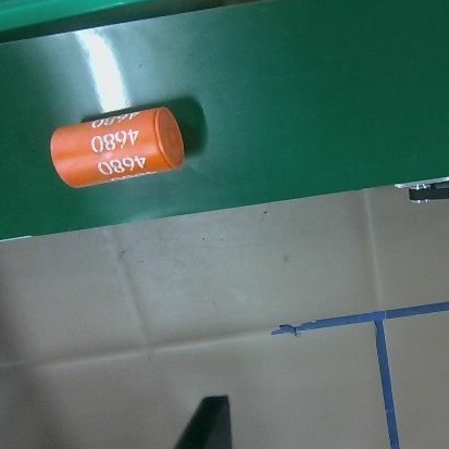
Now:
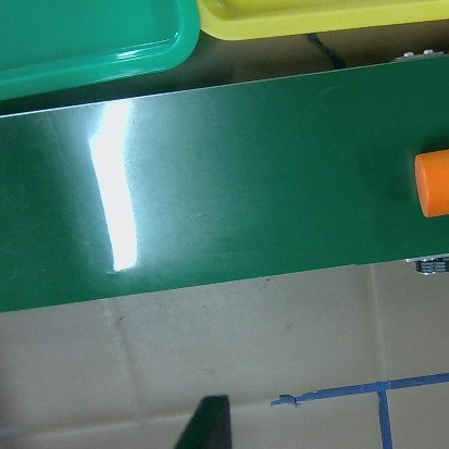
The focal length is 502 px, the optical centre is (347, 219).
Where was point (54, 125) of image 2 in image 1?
[48, 54]
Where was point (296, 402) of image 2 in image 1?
[295, 332]
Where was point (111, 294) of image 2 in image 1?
[110, 223]
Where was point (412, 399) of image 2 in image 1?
[408, 328]
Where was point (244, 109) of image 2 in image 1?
[234, 32]
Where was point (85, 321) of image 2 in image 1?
[89, 255]
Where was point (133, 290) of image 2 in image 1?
[132, 218]
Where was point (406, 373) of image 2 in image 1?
[402, 303]
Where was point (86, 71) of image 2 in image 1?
out of view
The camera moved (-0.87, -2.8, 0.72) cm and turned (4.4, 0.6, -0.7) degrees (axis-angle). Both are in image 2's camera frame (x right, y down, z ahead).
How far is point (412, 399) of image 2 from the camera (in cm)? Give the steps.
Match in image 1: (408, 328)
Lens distortion: small
With the camera's turn undone = (408, 328) rotated by (-4.4, -0.6, 0.7) degrees = (402, 370)
Disparity in y = 370 - 399 = -29 px
Pixels from centre = 370 - 219 = 151 px
Depth = (focal length * move down - pixels from centre * move ahead) / disparity = (502 * (-2.8) - 151 * 0.72) / (-29) = (-1405.6 - 108.72) / (-29) = -1514.32 / (-29) = 52.2 cm
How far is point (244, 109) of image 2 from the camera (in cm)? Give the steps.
Match in image 1: (234, 32)
Lens distortion: small
With the camera's turn undone = (234, 32) rotated by (-4.4, -0.6, 0.7) degrees = (233, 73)
Disparity in y = 73 - 109 = -36 px
Pixels from centre = 73 - 219 = -146 px
Depth = (focal length * move down - pixels from centre * move ahead) / disparity = (502 * (-2.8) - (-146) * 0.72) / (-36) = (-1405.6 - (-105.12)) / (-36) = -1300.48 / (-36) = 36.1 cm
